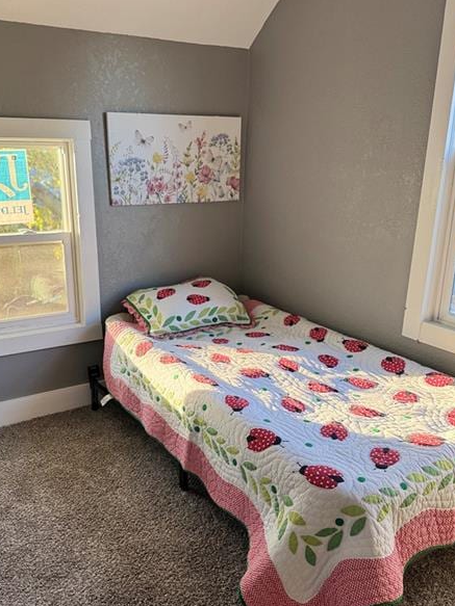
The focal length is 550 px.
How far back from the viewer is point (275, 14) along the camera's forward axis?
9.71 ft

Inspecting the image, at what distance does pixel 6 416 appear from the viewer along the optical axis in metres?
2.78

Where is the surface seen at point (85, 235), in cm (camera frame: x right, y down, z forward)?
(-73, -34, 282)

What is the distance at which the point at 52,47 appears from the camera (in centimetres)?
257

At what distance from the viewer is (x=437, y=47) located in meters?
2.21

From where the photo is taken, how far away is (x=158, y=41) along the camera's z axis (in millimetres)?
2860

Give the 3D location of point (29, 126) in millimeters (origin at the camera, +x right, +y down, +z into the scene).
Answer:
(-911, -813, 2559)

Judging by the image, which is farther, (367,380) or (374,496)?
(367,380)

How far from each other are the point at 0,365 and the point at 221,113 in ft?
5.97

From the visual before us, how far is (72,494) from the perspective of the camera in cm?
225

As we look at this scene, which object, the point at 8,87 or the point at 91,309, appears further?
the point at 91,309

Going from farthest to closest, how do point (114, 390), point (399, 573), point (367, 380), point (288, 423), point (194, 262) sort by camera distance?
point (194, 262), point (114, 390), point (367, 380), point (288, 423), point (399, 573)

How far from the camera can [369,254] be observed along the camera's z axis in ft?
8.61

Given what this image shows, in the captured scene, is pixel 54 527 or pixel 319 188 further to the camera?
pixel 319 188

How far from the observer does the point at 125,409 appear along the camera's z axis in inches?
104

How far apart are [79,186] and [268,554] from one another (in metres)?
1.95

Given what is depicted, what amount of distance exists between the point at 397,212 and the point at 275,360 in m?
0.85

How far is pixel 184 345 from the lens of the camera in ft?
8.66

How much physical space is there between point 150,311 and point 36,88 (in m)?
1.16

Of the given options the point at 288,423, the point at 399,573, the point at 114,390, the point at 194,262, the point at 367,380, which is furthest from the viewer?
the point at 194,262

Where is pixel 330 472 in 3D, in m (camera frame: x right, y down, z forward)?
(0.31, 0.51, 1.63)

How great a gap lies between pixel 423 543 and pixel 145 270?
2.00m

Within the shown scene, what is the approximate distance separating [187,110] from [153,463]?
1.87 metres
